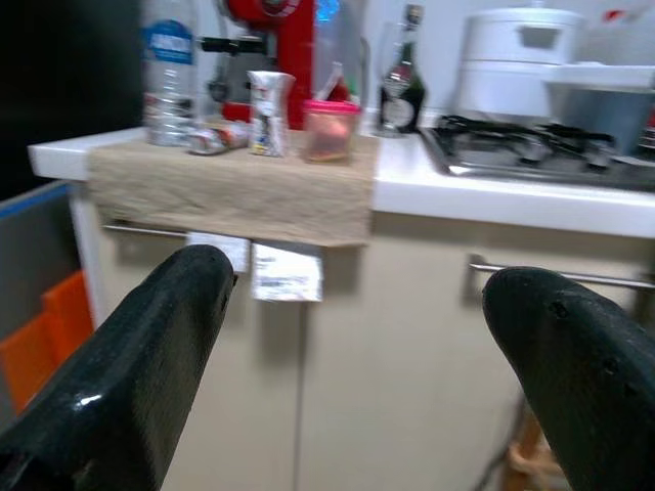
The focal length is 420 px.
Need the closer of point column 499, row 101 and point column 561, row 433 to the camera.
Point column 561, row 433.

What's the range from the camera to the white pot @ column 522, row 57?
64.4 cm.

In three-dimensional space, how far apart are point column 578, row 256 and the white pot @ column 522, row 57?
36.8 cm.

